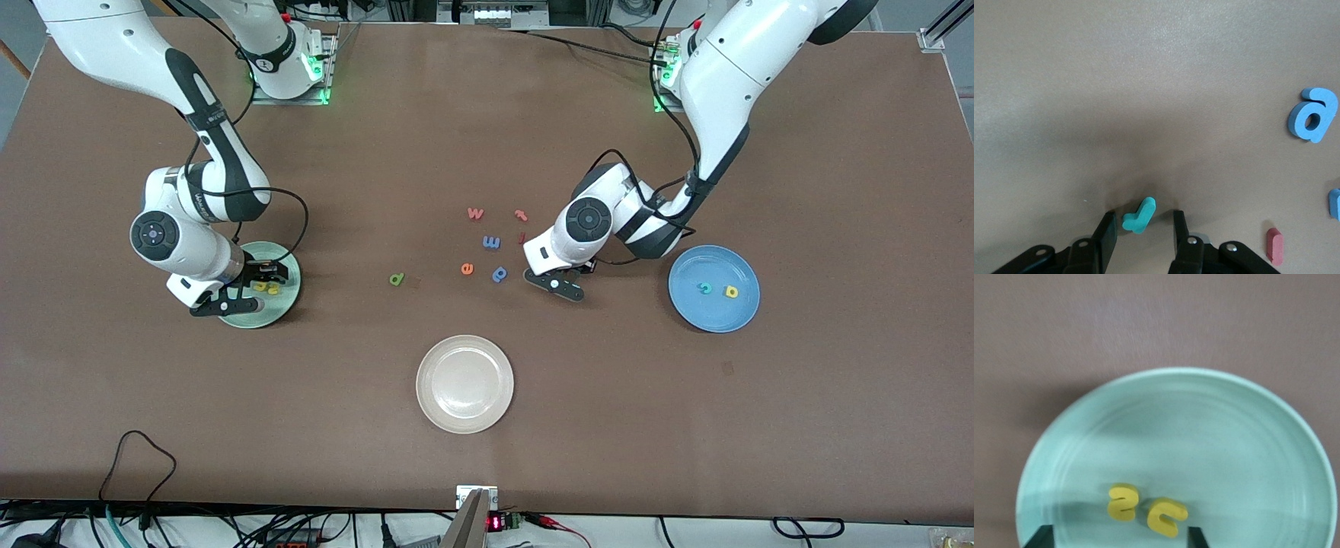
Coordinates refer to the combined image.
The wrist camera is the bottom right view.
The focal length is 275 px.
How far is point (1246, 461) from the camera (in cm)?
18.2
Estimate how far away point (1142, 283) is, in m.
0.160
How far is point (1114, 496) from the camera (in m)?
0.185
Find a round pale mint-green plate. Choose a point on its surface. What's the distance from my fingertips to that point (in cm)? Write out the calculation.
Where the fingertips would meet: pixel (1123, 537), depth ≈ 16.4 cm
Round pale mint-green plate: pixel (1231, 424), depth ≈ 17.4 cm
Forward = object depth - fingertip depth = 17.4 - 16.4 = 1.0 cm
Right of the fingertips ≈ 6.8 cm
Down from the fingertips ≈ -6.9 cm
Distance = sqrt(forward^2 + right^2 + down^2) = sqrt(1.0^2 + 6.8^2 + (-6.9)^2) = 9.7 cm
